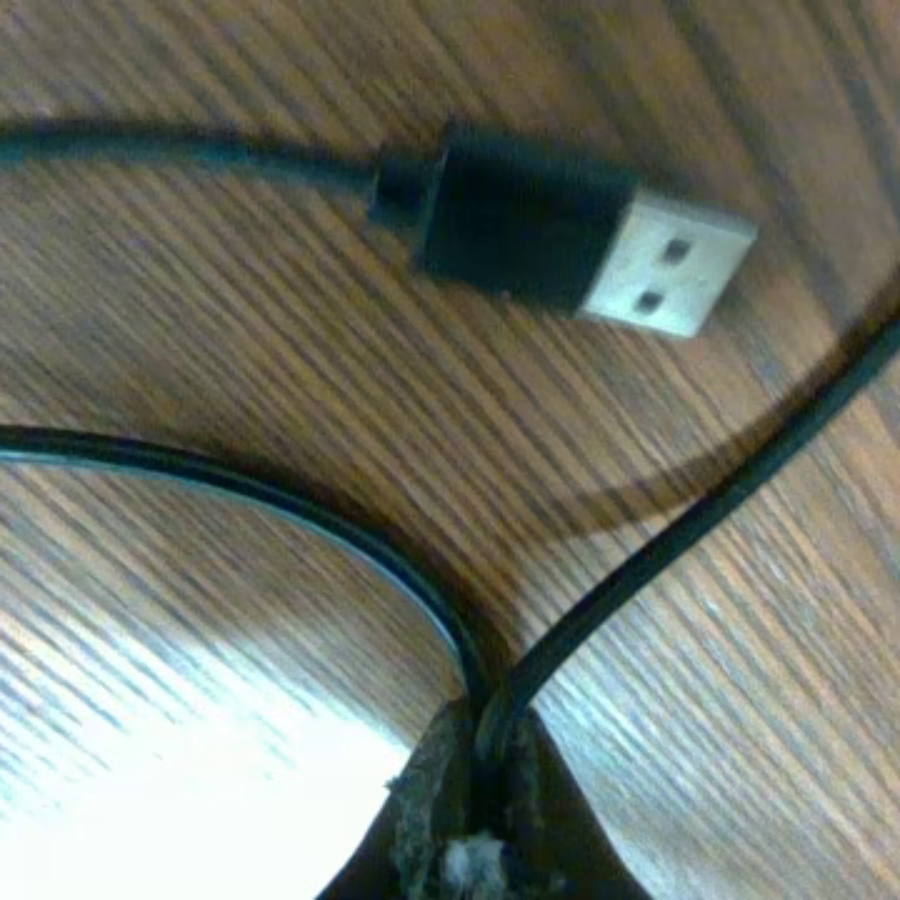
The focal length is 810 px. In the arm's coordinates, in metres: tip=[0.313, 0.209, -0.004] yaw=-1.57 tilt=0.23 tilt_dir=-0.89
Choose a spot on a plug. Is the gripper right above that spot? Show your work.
Plug: pixel (533, 221)
Where the gripper would land: (489, 729)
Error right in the picture ≈ 0.002 m
Error up in the picture ≈ 0.059 m
Picture right, in the arm's axes = (cos(yaw), sin(yaw)) = (cos(-1.57), sin(-1.57)) = (0.001, -1.000)
Picture up, in the arm's axes = (-sin(yaw), cos(yaw)) = (1.000, 0.001)
Move = error right * picture right + error up * picture up = 0.002 * (0.001, -1.000) + 0.059 * (1.000, 0.001) = (0.059, -0.002) m
Target = tip + move = (0.313, 0.209) + (0.059, -0.002) = (0.372, 0.207) m
Length of the move = sqrt(0.059^2 + (-0.002)^2) = 0.059 m
Lined up (within 0.02 m)? 0.059 >= 0.02, so no
